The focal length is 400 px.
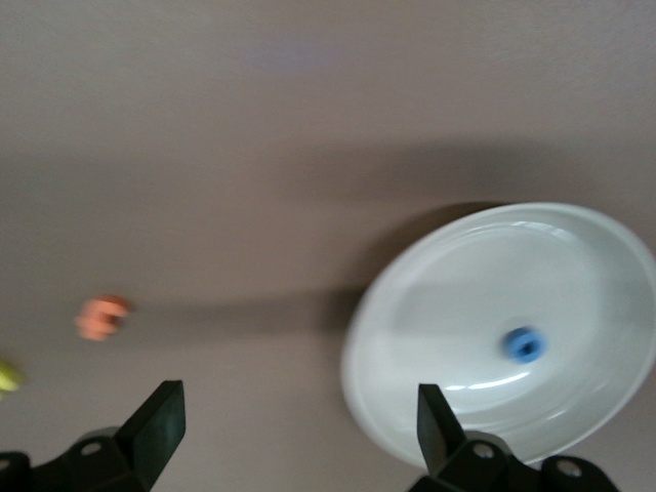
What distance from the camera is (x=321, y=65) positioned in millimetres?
201

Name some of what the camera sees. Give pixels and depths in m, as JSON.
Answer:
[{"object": "beige plate", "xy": [431, 297], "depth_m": 0.249}]

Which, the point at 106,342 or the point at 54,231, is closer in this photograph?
the point at 54,231

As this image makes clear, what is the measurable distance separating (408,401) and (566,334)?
11.6cm

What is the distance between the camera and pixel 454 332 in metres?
0.260

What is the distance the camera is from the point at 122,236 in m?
0.228

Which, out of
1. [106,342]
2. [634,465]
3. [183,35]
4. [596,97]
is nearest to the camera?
[183,35]

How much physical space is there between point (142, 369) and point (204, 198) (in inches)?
5.03

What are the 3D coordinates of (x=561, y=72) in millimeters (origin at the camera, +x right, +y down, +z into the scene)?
(123, -94, 209)

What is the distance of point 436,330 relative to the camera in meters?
0.258

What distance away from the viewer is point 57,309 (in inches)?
9.55

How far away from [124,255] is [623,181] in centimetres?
29.9

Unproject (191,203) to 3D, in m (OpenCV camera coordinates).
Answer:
(-0.079, -0.025, 0.224)

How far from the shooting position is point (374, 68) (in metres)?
0.203

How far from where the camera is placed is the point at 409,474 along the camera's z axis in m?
0.311

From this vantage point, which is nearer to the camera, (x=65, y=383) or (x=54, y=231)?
(x=54, y=231)

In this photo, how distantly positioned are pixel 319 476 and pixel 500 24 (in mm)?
325

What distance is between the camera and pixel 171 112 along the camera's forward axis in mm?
206
